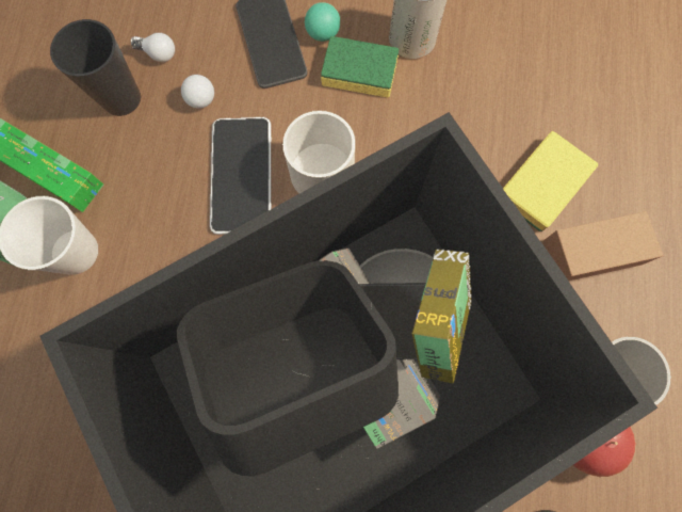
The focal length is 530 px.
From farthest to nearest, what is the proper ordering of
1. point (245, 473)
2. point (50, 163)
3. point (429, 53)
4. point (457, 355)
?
1. point (429, 53)
2. point (50, 163)
3. point (457, 355)
4. point (245, 473)

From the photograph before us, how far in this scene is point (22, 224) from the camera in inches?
24.58

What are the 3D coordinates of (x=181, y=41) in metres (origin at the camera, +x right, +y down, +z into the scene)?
(-0.226, -0.305, 0.758)

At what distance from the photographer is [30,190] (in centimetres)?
70.3

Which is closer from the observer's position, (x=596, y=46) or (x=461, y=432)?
(x=461, y=432)

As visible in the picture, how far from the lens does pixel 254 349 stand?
0.50 meters

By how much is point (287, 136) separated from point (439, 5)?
24.7 centimetres

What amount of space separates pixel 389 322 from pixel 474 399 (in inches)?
7.56

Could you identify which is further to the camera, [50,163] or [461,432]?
[50,163]

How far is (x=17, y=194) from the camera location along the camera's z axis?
0.66 m

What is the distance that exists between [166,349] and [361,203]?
30.3 cm

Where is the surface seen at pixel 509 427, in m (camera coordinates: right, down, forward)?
(0.186, 0.189, 0.589)

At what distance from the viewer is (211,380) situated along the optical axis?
47.9 cm

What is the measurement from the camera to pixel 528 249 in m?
0.46

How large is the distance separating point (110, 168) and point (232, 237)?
1.141ft

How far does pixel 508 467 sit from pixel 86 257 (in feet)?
1.72

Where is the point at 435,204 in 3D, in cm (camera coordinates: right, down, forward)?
(10.9, -5.9, 61.4)

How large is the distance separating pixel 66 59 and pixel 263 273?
367mm

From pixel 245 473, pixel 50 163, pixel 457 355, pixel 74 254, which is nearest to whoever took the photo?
pixel 245 473

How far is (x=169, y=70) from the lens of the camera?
0.75m

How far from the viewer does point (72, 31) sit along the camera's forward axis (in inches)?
25.28

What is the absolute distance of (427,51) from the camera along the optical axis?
738mm
